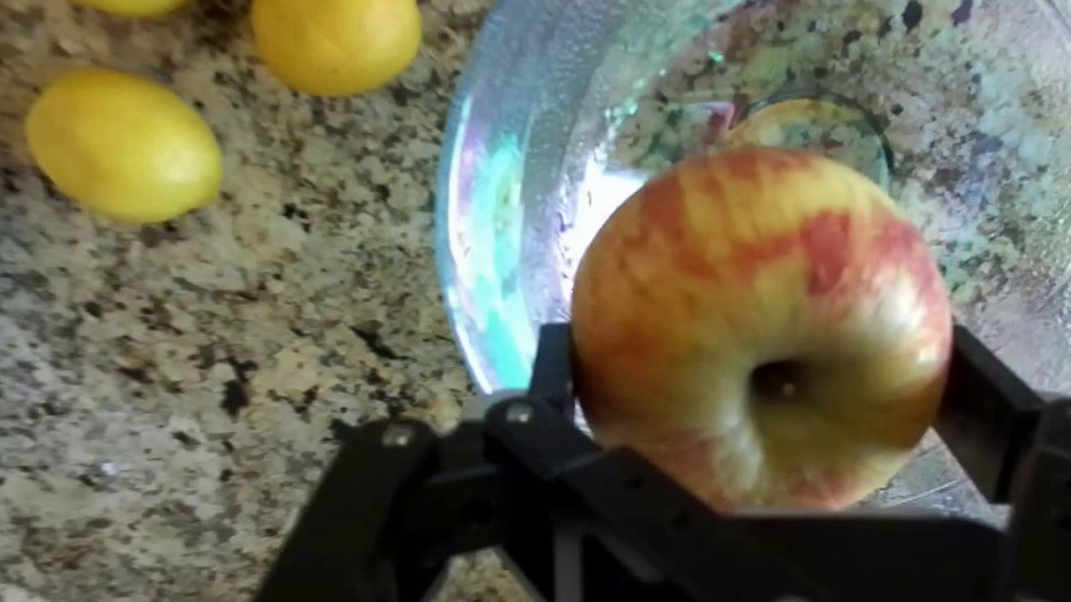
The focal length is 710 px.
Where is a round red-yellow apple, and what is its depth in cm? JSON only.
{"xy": [762, 331], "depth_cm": 13.2}
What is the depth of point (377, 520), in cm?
9.1
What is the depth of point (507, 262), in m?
0.276
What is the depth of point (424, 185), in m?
0.336
